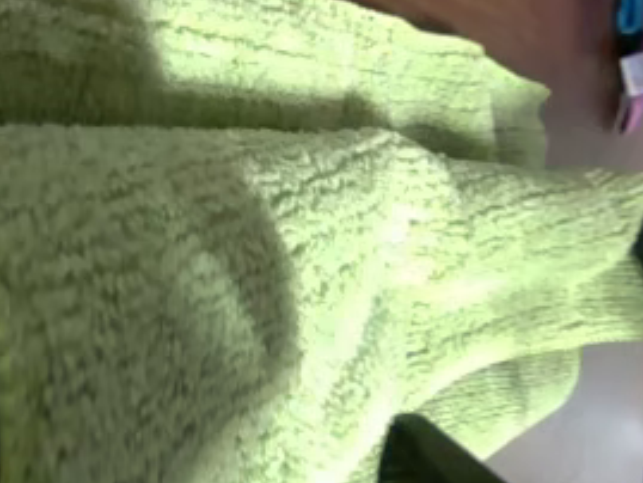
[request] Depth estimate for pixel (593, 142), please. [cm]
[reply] Around 45.5 cm.
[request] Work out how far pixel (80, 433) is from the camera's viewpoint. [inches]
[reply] Around 2.9 in.
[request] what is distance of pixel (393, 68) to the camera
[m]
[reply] Around 0.195 m.
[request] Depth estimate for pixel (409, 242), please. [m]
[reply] Around 0.174 m.
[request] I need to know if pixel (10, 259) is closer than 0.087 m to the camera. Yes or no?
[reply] Yes.
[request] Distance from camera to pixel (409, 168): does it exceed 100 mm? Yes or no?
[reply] Yes.
